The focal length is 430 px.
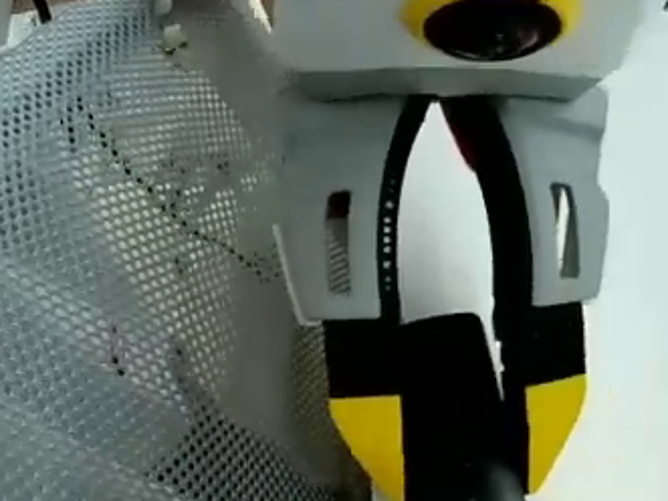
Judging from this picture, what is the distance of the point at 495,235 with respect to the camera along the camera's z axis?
11.2 centimetres

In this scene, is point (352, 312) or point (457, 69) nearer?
point (457, 69)

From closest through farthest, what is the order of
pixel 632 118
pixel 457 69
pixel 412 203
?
pixel 457 69
pixel 412 203
pixel 632 118

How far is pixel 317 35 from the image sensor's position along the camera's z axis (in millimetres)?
67

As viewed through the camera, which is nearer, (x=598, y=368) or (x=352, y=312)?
(x=352, y=312)

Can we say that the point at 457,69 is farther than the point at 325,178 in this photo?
No

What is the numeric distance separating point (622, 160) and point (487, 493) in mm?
236

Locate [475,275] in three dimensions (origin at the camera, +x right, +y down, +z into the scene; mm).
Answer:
(64, 11, 188)

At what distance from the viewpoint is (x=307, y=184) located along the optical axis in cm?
10.5

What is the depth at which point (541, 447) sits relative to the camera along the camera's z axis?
105 mm

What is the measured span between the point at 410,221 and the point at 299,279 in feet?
0.39

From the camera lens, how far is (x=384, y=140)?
10.1cm

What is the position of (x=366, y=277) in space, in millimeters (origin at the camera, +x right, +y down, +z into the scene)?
(8, 7, 106)

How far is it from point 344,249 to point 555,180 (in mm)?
58

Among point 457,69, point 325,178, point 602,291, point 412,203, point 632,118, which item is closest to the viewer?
point 457,69

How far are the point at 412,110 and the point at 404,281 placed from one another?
10.3cm

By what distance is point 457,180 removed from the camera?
0.759ft

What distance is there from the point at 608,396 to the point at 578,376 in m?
0.06

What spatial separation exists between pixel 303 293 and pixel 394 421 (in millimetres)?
42

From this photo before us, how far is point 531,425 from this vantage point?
104 millimetres

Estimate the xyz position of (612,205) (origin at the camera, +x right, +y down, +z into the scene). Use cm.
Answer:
(15.6, -3.2, 20.7)

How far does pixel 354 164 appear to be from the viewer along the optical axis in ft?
0.34

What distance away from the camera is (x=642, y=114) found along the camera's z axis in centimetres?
27.2
